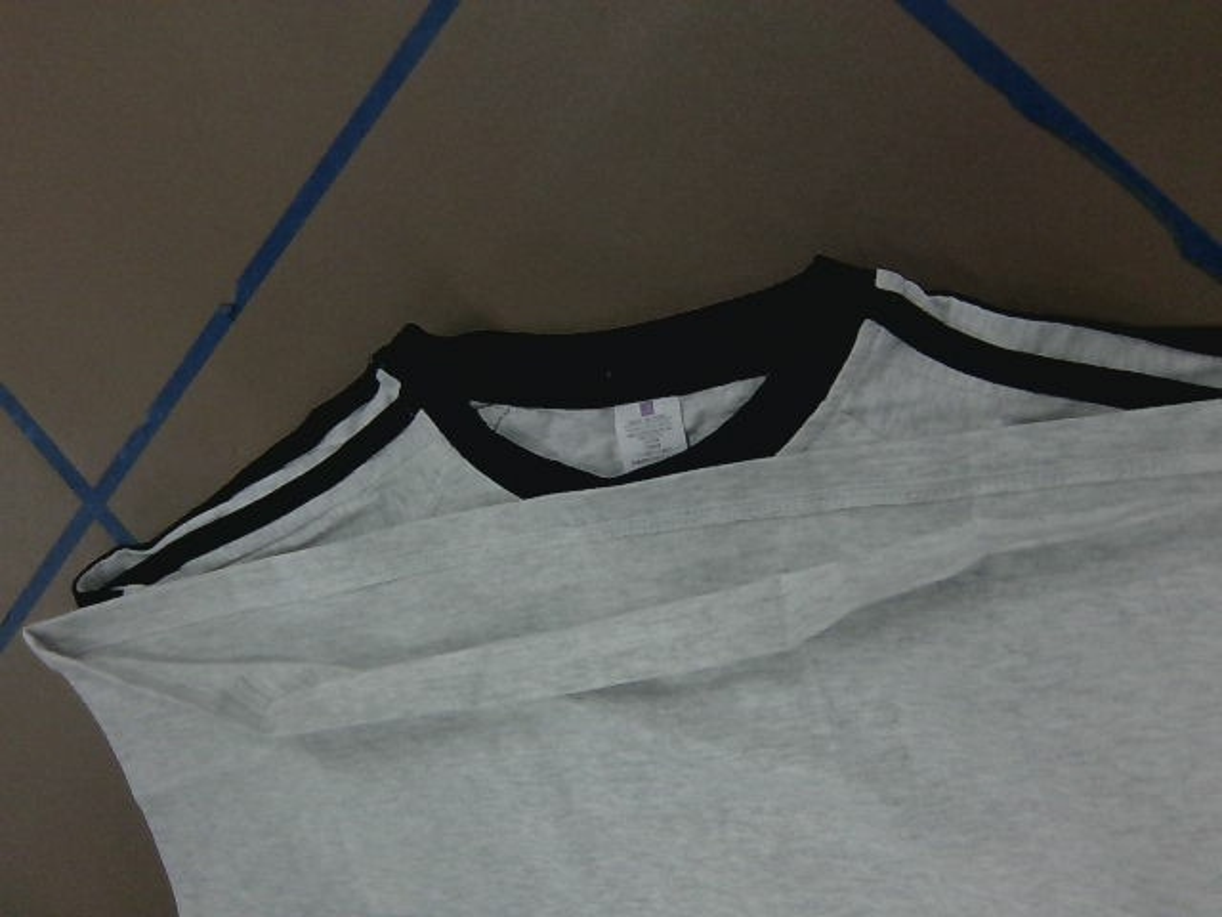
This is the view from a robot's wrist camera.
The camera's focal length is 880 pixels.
[request] Teleop here, how wide is the small white label at <652, 434> so I can set the jaws, in centimeters?
[reply] 2.6 cm
[request] Depth estimate for the small white label at <652, 434>, please. In centimeters, please.
[reply] 33.2 cm
